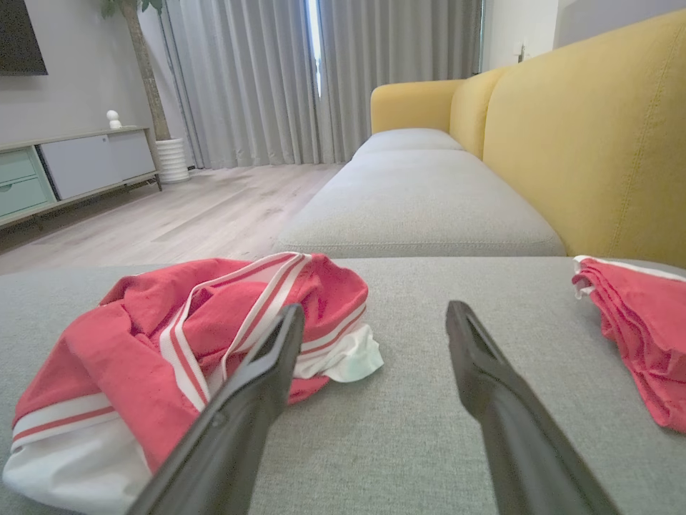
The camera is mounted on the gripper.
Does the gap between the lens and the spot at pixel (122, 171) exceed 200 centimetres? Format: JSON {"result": true}
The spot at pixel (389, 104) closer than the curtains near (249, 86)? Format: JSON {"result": true}
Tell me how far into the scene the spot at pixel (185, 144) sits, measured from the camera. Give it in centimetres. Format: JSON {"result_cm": 385.9}
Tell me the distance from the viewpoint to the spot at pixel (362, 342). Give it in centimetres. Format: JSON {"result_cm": 24.7}
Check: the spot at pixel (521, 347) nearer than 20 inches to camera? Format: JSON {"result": true}
